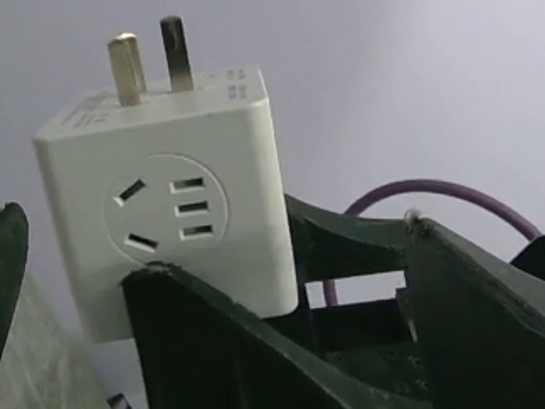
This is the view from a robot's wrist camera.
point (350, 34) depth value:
73.8 cm
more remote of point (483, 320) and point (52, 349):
Point (52, 349)
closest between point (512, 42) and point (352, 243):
Point (352, 243)
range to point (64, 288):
76.2 cm
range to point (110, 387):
79.0 cm
